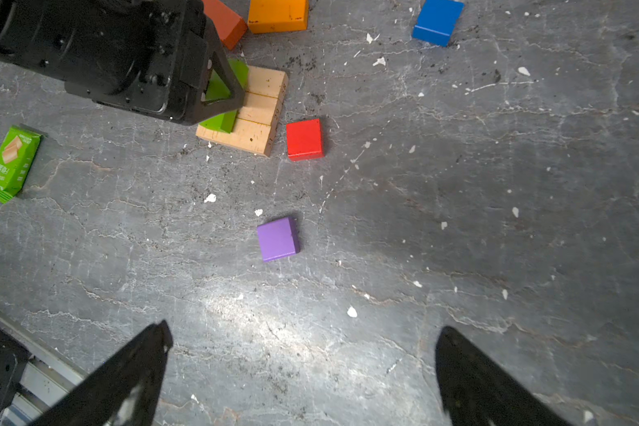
what's the in-plane offset to the orange bar at pixel (278, 12) from the tool tip's line
(A) 18 millimeters to the left, 105 millimeters up
(B) 18 millimeters to the left, 105 millimeters down
A
fingers -> the red cube at pixel (303, 133): lateral, vertical, depth in millimetres?
4 millimeters to the right, 15 millimeters up, 170 millimeters forward
How far do I shift left or right to line up with the purple cube at pixel (278, 240) in millimetres?
17 millimeters to the left
How far is the red-orange block at pixel (229, 24) from my fingertips?
(A) 175 millimeters
(B) 277 millimeters
(C) 110 millimeters
(D) 69 millimeters
B
